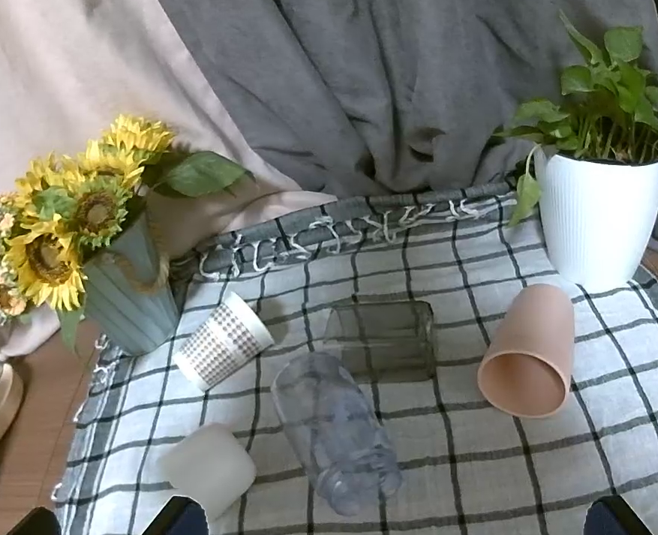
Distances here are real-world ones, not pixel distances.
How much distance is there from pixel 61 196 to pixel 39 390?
350 mm

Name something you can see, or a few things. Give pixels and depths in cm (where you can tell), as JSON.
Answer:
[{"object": "white potted plant", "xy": [602, 220], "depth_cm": 38.5}, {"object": "pink cup", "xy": [529, 353], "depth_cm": 30.8}, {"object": "dark glass tumbler", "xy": [385, 340]}, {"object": "checked paper cup", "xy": [225, 341], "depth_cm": 45.3}, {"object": "clear plastic cup", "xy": [338, 434]}, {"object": "sunflower vase", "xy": [130, 295], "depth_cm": 51.0}]

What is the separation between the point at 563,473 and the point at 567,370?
0.08 metres

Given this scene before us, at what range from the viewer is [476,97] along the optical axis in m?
0.49

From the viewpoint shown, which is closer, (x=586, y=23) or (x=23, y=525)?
(x=23, y=525)

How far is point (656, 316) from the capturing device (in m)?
0.38

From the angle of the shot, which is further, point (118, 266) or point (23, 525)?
point (118, 266)

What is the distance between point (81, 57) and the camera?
1.592 ft

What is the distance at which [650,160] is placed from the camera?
34.6cm

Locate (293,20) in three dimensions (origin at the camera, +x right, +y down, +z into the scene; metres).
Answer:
(-0.047, -0.277, 0.464)

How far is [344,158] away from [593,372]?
0.38 meters

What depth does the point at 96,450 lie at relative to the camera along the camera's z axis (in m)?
0.44

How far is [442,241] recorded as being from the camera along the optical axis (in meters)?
0.57

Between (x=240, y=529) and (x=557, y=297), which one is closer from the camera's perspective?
(x=240, y=529)

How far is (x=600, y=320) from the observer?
0.40 metres

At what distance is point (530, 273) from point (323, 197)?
0.982 feet

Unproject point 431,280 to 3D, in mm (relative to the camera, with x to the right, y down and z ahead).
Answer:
(115, 13, 516)

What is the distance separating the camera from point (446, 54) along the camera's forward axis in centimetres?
44.3
